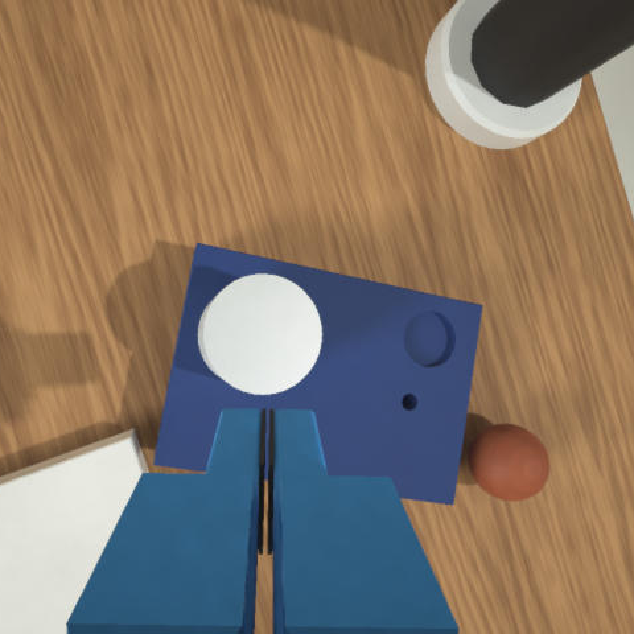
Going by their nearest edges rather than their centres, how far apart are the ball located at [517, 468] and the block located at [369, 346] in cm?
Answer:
1.5
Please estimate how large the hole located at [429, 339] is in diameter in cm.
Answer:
2.8
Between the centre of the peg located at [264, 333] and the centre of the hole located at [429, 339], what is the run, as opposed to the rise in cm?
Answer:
9.0
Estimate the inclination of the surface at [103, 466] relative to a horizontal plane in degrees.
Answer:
0
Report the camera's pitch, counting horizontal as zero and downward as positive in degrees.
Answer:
73
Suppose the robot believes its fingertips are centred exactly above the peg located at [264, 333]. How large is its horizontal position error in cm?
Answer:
3.4
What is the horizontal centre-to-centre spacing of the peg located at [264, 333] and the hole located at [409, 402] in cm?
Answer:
8.5
